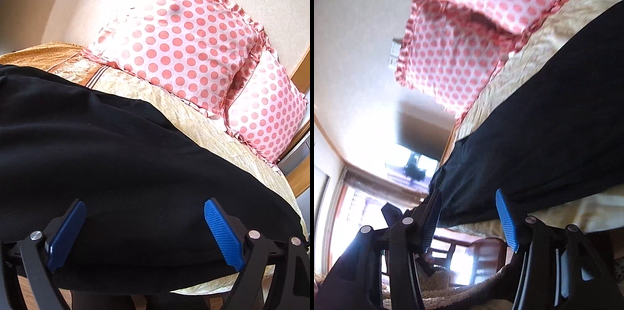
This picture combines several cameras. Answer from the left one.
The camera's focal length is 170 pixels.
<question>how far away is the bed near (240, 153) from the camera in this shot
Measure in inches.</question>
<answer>~18.1 in</answer>
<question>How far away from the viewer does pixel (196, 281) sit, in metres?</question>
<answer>~0.122 m</answer>
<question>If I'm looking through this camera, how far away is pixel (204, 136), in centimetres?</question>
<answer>~38.9 cm</answer>
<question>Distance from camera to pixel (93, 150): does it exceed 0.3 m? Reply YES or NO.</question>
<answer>NO</answer>
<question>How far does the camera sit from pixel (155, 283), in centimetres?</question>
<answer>~10.7 cm</answer>
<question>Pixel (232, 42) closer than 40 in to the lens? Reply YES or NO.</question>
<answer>YES</answer>
